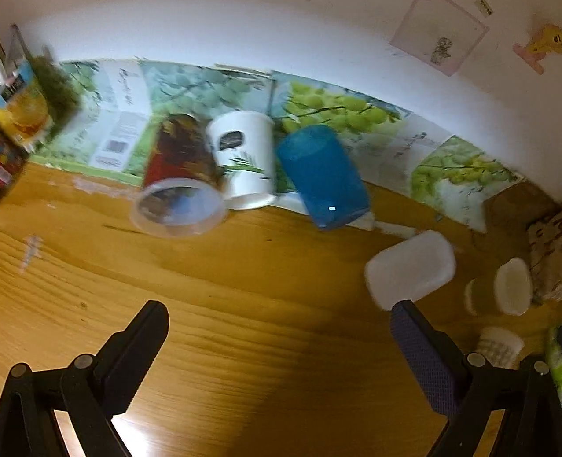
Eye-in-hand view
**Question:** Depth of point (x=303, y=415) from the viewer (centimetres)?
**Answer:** It's about 22.5 cm away.

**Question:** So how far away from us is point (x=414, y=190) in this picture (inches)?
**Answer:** I'd say 13.4 in.

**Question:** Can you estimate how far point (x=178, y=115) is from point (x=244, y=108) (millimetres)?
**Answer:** 79 mm

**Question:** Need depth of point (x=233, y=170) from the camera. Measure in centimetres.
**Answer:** Roughly 24.3 cm from the viewpoint.

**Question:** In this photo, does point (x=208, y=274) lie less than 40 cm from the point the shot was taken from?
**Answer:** Yes

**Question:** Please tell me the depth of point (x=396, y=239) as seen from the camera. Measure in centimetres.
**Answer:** About 31.0 cm from the camera.

